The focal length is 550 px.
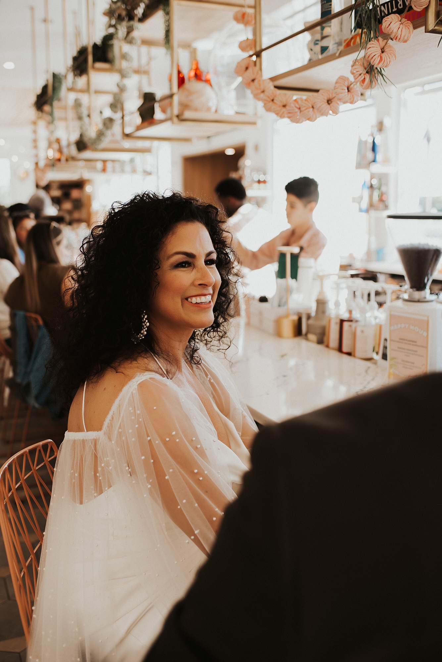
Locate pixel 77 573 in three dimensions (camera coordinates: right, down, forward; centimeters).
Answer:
(-33, 56, 128)

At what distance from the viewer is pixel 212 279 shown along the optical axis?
1.51m

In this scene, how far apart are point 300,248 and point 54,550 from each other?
2254 mm

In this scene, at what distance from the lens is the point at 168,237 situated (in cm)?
146

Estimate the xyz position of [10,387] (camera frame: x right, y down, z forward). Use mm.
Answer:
(-1289, 346, 3371)

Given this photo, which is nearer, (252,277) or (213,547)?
(213,547)

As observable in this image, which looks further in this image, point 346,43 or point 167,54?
point 167,54

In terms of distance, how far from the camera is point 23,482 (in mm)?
1412

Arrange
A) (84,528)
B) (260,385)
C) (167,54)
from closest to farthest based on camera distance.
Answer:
(84,528) < (260,385) < (167,54)

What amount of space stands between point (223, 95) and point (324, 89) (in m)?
0.86

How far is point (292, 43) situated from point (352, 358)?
50.4 inches

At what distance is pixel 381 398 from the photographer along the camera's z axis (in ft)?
1.32

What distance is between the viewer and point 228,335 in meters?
2.51

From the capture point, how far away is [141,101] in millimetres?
3912

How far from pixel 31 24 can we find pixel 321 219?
3871 millimetres

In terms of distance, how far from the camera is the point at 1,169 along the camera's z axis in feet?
56.1

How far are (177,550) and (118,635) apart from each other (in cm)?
21

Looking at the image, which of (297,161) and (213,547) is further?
(297,161)

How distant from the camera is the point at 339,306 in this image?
2.56m

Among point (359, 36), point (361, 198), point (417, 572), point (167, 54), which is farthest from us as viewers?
point (361, 198)

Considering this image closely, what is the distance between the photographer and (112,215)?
150cm

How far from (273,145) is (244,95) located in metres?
4.97

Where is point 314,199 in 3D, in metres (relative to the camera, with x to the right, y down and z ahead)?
(0.54, -0.75, 3.14)
